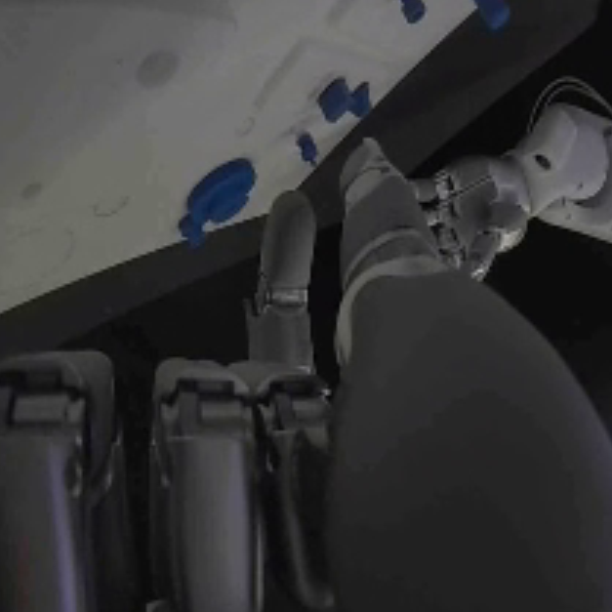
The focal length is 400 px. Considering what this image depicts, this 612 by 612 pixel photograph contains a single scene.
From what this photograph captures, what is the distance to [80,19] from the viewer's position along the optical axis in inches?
4.26

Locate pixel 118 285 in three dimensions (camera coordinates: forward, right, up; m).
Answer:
(0.371, -0.187, 0.017)

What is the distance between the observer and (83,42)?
0.382ft

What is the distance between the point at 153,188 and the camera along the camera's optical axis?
0.256 metres

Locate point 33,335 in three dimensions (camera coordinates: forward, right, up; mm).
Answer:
(321, -255, -20)

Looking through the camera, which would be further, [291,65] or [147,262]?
[147,262]

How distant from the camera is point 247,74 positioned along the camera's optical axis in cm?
21.3

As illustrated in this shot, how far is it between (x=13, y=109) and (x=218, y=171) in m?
0.182

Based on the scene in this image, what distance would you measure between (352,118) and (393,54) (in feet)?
0.260

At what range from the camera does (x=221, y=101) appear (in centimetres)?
22.2

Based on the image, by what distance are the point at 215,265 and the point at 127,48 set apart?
407 millimetres

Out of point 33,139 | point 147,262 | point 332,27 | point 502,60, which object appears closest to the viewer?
point 33,139

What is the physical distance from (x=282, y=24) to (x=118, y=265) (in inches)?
8.93

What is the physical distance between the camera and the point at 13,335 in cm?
28.9

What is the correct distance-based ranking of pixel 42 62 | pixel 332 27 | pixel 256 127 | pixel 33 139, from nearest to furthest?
pixel 42 62 < pixel 33 139 < pixel 332 27 < pixel 256 127

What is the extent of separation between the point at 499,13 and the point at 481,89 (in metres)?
0.377

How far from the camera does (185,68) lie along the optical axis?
163 millimetres

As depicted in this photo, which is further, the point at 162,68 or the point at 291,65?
the point at 291,65

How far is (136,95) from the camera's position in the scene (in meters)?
0.157

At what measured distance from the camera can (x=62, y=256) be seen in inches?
9.71

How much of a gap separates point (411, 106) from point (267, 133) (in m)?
0.221

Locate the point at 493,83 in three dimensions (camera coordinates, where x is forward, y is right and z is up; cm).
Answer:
(52.7, 28.3, 28.0)

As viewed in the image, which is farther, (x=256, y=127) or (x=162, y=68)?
(x=256, y=127)
